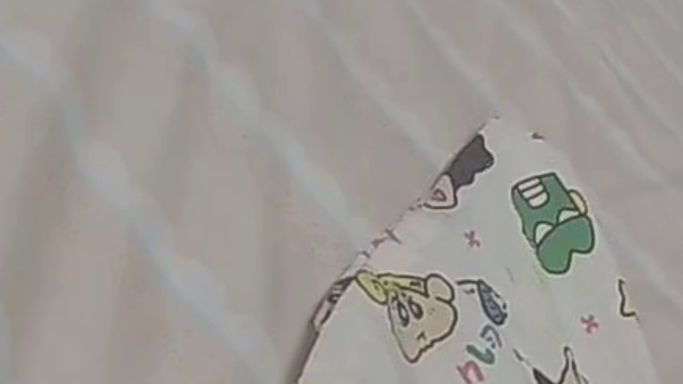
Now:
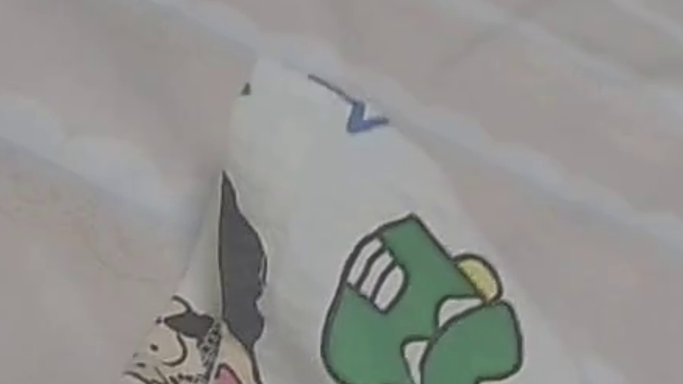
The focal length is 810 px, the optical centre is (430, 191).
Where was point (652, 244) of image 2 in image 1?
out of view
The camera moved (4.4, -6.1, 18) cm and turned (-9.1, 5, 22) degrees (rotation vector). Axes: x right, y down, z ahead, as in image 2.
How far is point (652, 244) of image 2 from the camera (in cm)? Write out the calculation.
Same point in image 1: out of view, so can't triangulate
Depth ≈ 27.3 cm
